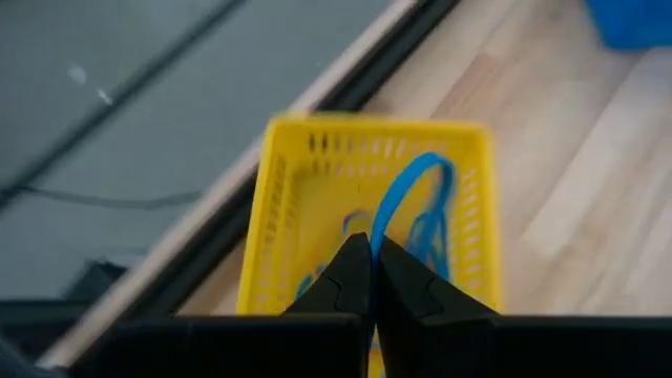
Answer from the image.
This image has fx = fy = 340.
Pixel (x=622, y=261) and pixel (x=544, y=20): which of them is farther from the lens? Pixel (x=544, y=20)
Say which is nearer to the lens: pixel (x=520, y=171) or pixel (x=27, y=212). Pixel (x=520, y=171)
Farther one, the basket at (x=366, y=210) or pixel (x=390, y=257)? The basket at (x=366, y=210)
